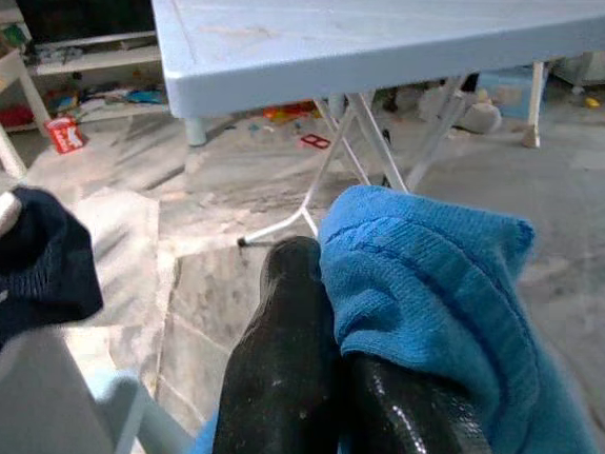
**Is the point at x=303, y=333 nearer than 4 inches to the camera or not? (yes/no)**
yes

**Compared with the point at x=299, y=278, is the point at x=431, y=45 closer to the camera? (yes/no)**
no

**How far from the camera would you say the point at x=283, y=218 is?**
In camera coordinates, the point at x=283, y=218 has a depth of 55.8 inches.

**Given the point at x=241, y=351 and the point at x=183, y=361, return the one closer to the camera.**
When the point at x=241, y=351 and the point at x=183, y=361 are compared by distance to the camera, the closer is the point at x=241, y=351.

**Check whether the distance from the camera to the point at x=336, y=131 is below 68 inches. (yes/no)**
yes

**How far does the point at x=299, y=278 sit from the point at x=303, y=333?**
The actual distance between the point at x=303, y=333 and the point at x=299, y=278 is close to 0.5 inches.

